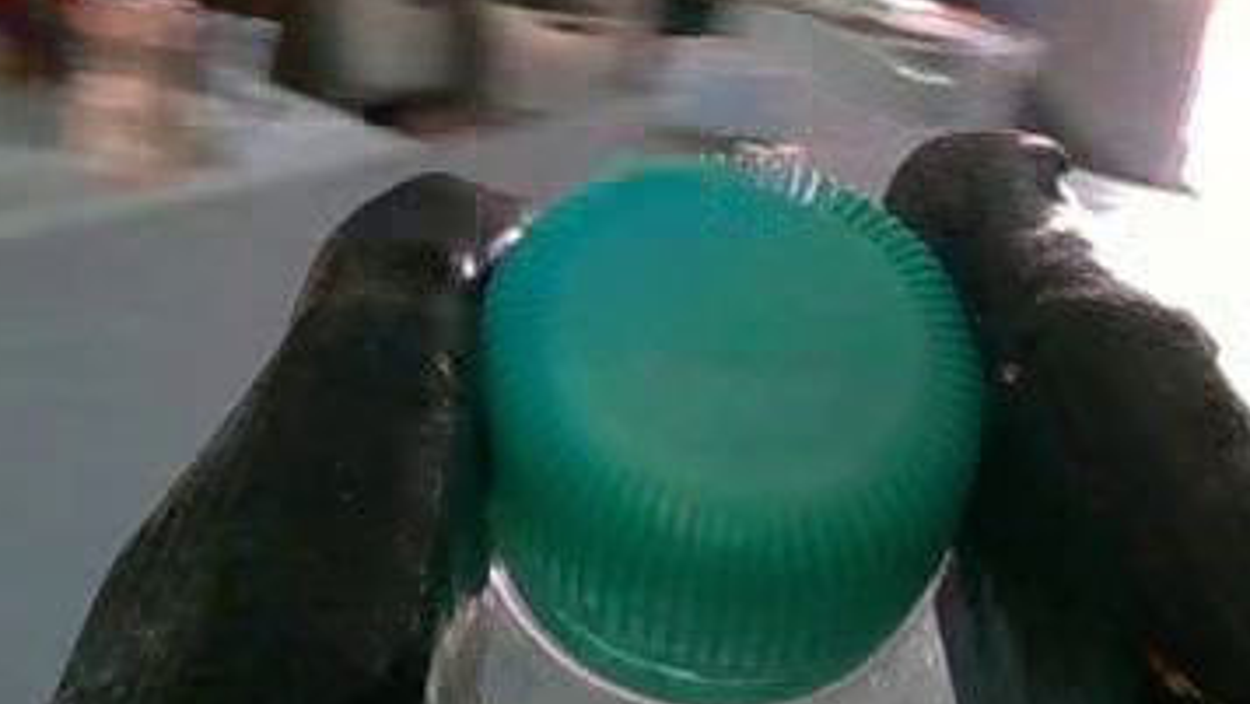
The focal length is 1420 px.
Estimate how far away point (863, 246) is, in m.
0.09
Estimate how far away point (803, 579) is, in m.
0.07
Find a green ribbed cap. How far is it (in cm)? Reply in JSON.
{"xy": [733, 359], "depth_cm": 7.9}
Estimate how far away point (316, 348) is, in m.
0.08
